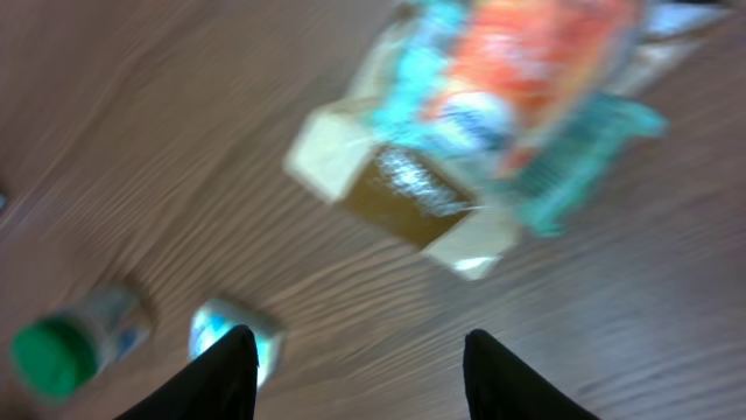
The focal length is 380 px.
**Which way, right or left, should the robot turn its wrist to bring the green-lidded jar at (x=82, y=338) to the middle of the picture?**
Left.

**In the camera's view, which direction should the gripper travel to reach the green-lidded jar, right or left?**
Left.

